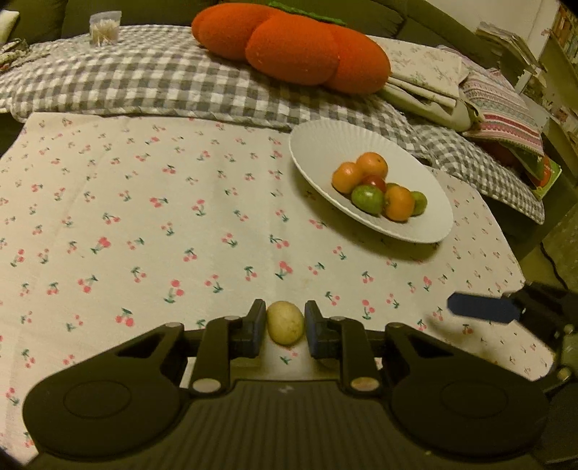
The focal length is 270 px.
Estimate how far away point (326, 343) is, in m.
0.104
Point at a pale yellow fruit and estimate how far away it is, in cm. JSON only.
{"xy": [285, 321], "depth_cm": 16.0}
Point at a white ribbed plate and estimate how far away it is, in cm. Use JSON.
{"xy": [317, 145], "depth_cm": 30.9}
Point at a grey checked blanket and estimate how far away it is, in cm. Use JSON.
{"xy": [145, 79], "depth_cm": 28.1}
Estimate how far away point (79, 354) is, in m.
0.126
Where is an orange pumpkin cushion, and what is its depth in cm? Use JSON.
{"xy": [296, 43], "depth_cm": 28.0}
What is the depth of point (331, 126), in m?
0.335
